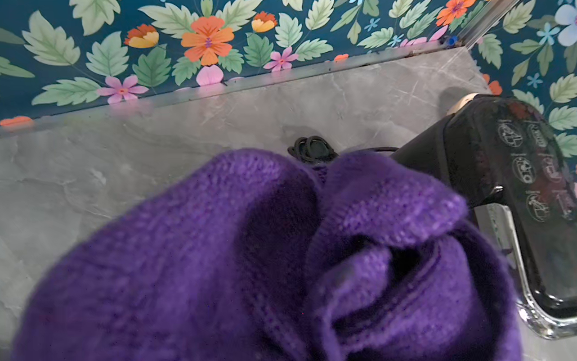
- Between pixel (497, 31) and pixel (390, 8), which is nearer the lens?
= pixel (390, 8)
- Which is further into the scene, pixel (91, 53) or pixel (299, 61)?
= pixel (299, 61)
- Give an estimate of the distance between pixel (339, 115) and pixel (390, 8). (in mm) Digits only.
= 192
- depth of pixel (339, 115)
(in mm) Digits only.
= 517
